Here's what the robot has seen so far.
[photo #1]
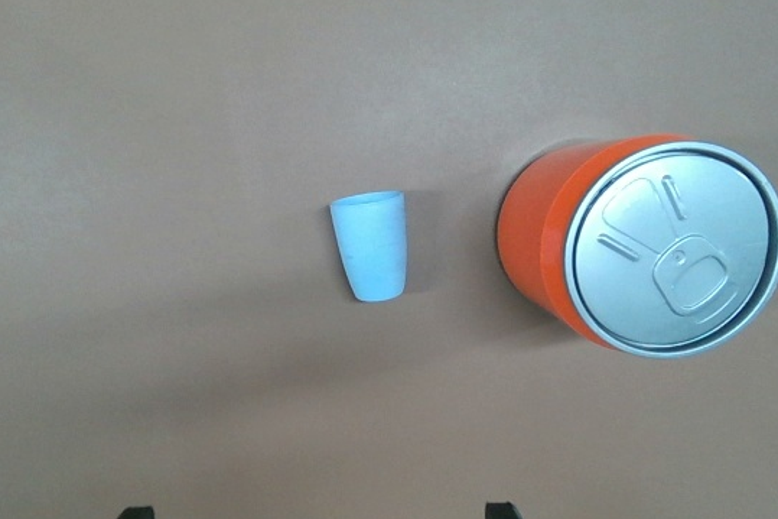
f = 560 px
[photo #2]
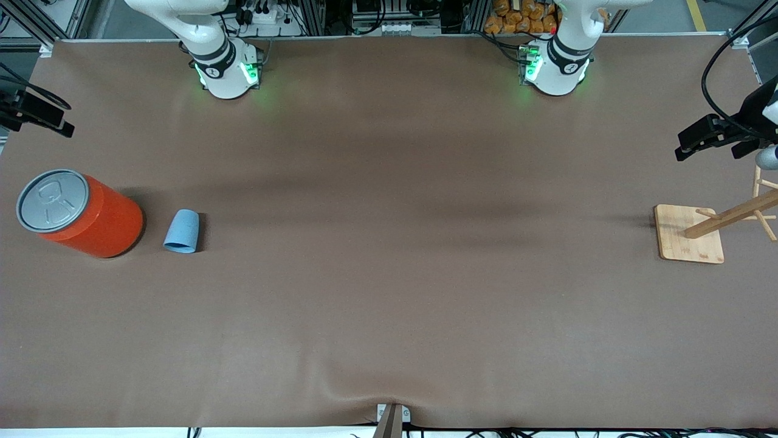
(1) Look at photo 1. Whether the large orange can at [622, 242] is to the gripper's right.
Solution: yes
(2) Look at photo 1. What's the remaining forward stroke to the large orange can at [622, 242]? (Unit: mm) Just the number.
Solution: 265
